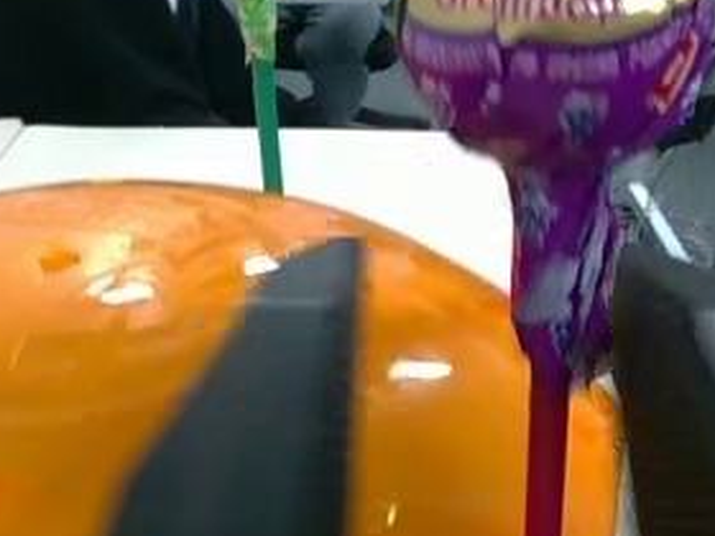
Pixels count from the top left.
The camera sees the point at (437, 391) at a depth of 5.5 inches.
The camera sees the point at (552, 486) at a depth of 4.4 inches.
The camera sees the point at (489, 44) at a depth of 3.4 inches.
The camera sees the point at (624, 333) at a depth of 3.6 inches.
The camera sees the point at (164, 320) at a depth of 5.3 inches.
The camera sees the point at (624, 156) at a depth of 3.5 inches.
In camera coordinates, the point at (335, 213) has a depth of 7.4 inches.
In the real scene, the point at (624, 156) and the point at (624, 333) are separated by 0.6 inches, point to point.
